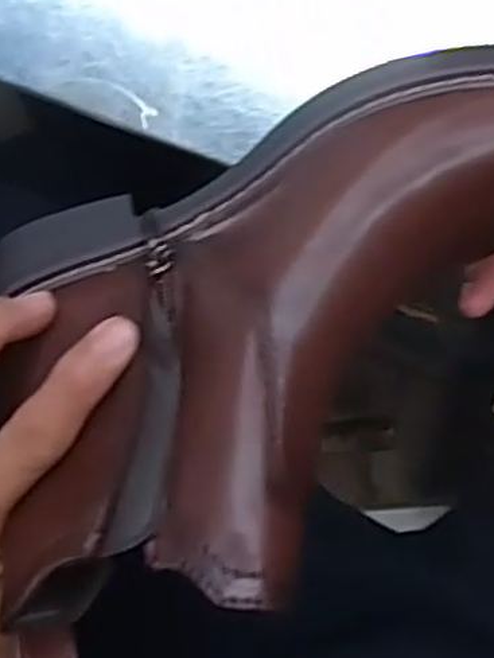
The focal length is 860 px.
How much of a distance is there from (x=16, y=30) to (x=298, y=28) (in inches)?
5.47

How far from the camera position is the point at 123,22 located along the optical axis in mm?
407

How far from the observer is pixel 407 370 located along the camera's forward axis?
3.585 feet

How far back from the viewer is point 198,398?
278mm

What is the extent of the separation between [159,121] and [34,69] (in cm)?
6.6

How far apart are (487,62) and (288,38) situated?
15.0 centimetres

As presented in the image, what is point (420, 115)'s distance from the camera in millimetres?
288

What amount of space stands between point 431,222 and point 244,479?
105 millimetres

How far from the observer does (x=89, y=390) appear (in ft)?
0.942

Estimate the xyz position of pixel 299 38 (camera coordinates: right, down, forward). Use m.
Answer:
(0.026, -0.143, 0.415)

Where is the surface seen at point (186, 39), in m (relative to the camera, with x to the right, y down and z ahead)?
(-0.029, -0.141, 0.408)

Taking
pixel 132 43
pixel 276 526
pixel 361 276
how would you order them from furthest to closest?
pixel 132 43 > pixel 361 276 > pixel 276 526

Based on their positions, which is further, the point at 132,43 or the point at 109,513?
the point at 132,43

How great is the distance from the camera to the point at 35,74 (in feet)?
1.305

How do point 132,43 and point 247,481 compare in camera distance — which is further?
point 132,43

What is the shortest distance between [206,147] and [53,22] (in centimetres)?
10.0

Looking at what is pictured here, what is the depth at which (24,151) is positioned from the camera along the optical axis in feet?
1.773

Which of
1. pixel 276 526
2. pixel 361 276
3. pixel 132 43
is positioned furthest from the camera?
pixel 132 43

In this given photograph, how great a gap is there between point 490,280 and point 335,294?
100 mm

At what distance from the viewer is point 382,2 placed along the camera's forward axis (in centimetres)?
41.9

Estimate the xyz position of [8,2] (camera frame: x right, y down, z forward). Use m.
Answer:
(-0.118, -0.163, 0.406)

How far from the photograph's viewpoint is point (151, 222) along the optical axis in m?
0.317
